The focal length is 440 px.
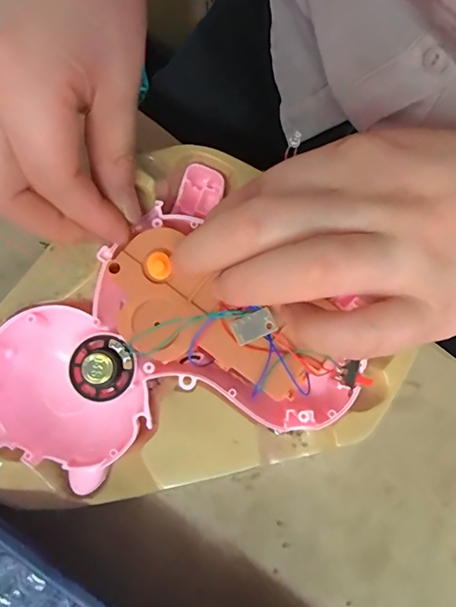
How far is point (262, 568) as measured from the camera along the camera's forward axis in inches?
8.56

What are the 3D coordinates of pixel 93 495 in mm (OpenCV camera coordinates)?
(-61, 86, 200)

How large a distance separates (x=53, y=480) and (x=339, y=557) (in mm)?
142

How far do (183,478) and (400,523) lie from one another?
11.7cm

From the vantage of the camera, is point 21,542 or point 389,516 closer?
point 21,542

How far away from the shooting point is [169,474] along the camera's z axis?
178 mm

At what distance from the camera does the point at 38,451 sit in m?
0.19

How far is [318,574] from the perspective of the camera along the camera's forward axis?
0.22 metres

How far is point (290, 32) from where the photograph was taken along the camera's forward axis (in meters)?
0.28

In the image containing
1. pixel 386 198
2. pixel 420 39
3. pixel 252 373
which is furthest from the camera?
pixel 420 39

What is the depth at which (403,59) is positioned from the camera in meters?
0.21

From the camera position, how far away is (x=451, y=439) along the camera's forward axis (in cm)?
22.8

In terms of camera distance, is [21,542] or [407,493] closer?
[21,542]

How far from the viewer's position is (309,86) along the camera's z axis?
0.27m

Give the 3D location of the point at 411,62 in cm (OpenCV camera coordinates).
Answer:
(8.8, -11.6, 21.3)

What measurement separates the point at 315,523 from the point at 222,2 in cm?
39.6

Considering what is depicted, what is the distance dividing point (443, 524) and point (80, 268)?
0.21 meters

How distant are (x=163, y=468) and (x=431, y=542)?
5.51 inches

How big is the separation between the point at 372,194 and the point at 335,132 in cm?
15.4

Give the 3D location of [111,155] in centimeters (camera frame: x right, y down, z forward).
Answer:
(-4.5, -5.7, 17.3)

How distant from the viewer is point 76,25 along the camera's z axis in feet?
0.48

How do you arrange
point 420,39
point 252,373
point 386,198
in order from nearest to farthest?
1. point 386,198
2. point 252,373
3. point 420,39

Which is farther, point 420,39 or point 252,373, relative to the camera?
point 420,39
